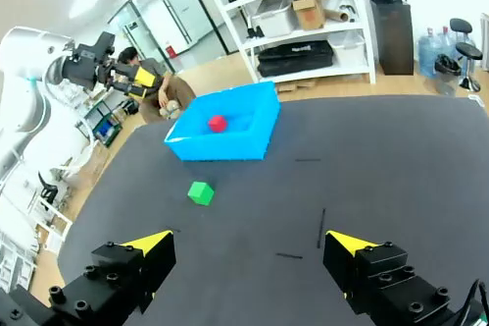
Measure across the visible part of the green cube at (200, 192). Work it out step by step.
Real size ≈ 4.5 cm
Opposite edges: (190, 187), (212, 198)
Apparent size = √((212 − 190)² + (198 − 187)²) = 25 px
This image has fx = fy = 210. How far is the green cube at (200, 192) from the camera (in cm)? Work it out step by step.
Depth = focal length × real size / apparent size = 210 × 4.5 / 25 = 37.8 cm
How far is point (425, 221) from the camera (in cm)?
19.9
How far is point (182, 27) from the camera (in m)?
3.081
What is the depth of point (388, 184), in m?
0.258
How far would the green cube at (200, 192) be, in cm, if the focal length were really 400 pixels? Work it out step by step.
Depth = focal length × real size / apparent size = 400 × 4.5 / 25 = 72.0 cm
